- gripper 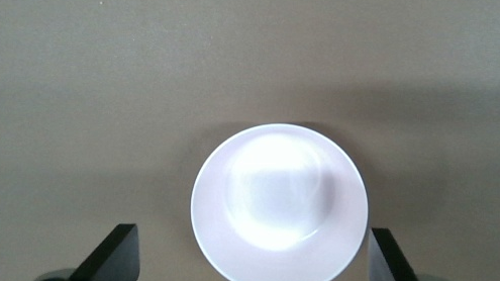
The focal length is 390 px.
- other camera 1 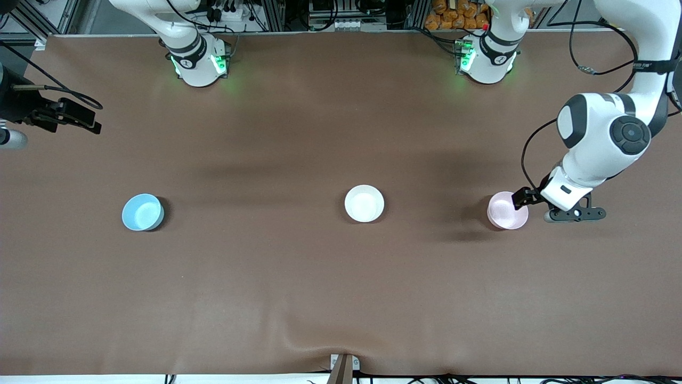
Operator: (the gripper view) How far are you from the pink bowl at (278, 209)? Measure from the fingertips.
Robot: roughly 143mm
